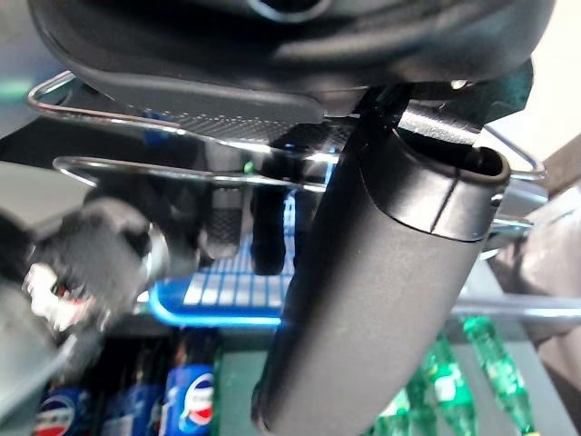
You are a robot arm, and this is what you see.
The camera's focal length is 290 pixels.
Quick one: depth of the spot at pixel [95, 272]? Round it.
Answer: approximately 13 cm
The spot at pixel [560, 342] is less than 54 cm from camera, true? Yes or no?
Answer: no
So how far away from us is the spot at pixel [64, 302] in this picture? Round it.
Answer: approximately 12 cm
